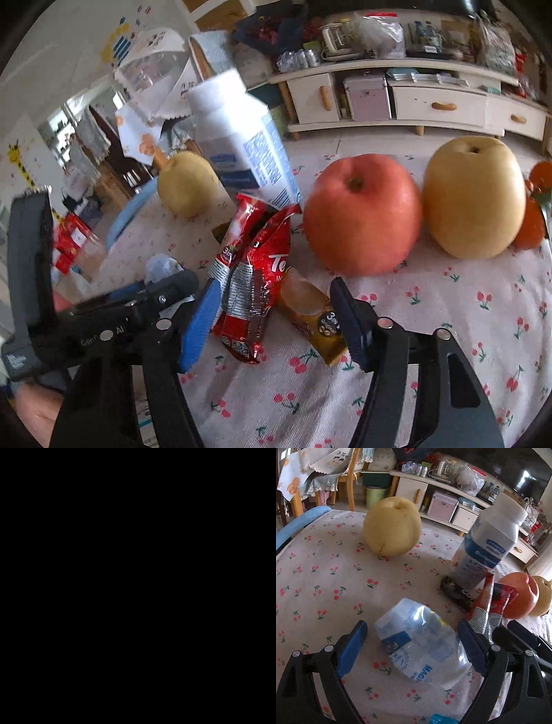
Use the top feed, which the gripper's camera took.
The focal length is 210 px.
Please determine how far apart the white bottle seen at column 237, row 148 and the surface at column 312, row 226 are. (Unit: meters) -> roughly 0.071 m
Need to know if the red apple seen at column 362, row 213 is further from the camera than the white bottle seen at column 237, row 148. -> no
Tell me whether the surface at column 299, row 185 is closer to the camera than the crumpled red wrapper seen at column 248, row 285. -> no
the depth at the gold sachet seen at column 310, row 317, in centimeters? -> roughly 11.6 cm
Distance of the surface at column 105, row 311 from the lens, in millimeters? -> roughly 78 mm
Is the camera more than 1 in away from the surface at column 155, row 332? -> yes
